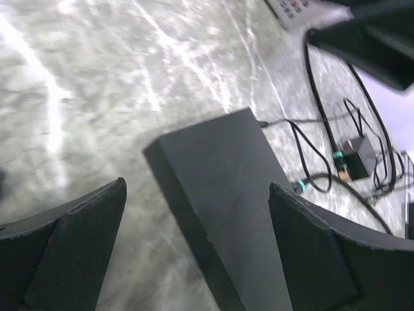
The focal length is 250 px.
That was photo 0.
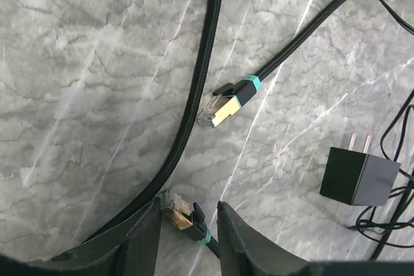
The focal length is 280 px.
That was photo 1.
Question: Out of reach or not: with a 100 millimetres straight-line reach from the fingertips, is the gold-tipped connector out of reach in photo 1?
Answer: no

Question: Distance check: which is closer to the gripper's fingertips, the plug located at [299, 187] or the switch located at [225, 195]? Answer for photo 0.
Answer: the switch

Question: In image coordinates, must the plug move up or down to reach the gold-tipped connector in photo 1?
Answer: up

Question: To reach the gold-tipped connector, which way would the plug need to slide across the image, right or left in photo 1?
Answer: left

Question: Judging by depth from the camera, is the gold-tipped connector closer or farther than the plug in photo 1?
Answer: closer

